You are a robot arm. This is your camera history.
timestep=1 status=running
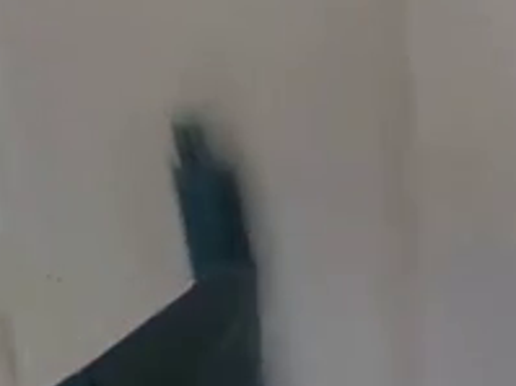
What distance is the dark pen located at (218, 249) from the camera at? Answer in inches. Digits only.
7.3

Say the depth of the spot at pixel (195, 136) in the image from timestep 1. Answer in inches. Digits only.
7.3

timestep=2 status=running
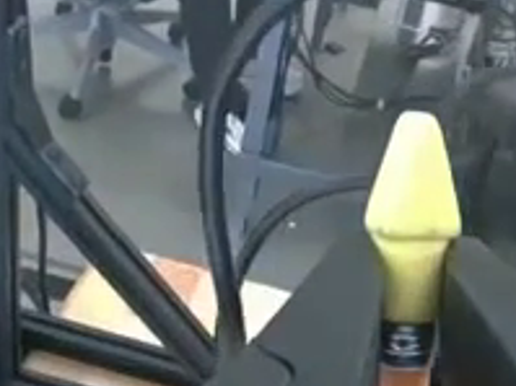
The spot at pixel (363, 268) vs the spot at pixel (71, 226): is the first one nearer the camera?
yep

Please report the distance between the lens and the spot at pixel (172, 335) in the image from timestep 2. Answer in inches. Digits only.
21.7

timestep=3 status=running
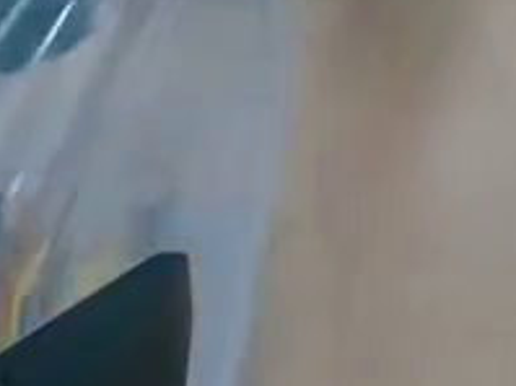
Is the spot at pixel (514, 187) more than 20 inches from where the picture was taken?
nope

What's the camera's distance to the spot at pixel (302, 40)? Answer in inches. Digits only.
16.5

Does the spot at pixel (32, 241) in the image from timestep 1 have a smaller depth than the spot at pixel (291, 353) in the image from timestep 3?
yep

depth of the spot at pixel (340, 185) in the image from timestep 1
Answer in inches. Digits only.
7.2

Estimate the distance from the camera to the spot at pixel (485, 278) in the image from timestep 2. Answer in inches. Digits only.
3.7

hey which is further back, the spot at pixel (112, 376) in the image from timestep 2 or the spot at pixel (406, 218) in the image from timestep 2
spot at pixel (112, 376) in the image from timestep 2

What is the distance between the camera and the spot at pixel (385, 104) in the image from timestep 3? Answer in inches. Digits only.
14.4

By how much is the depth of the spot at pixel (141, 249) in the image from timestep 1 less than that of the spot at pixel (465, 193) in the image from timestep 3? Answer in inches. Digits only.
4.8

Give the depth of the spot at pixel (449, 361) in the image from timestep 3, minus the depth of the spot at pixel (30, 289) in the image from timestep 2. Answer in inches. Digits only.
-16.3

